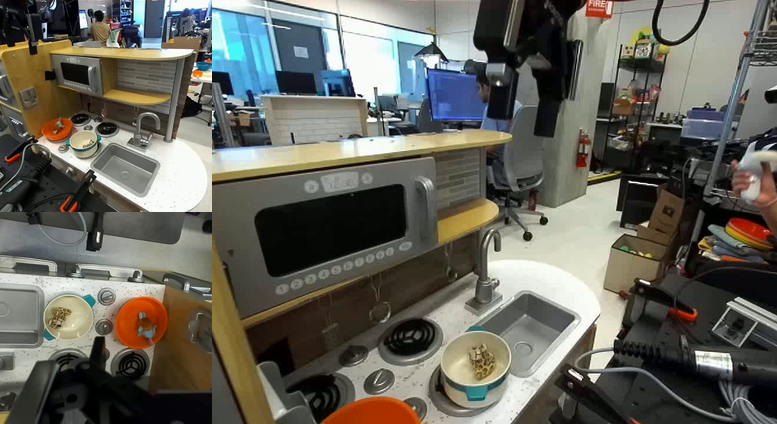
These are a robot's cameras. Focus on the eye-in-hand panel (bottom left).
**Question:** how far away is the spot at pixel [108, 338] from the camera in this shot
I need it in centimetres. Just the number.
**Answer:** 68.1

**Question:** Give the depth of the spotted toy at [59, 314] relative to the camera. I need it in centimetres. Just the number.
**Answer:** 58.0

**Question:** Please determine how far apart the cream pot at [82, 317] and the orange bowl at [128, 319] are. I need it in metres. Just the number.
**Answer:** 0.136

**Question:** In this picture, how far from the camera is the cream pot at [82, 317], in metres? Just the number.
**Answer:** 0.604

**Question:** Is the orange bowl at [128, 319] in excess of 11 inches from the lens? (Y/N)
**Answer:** Y

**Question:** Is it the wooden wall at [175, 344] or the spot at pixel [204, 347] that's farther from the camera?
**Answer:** wooden wall at [175, 344]

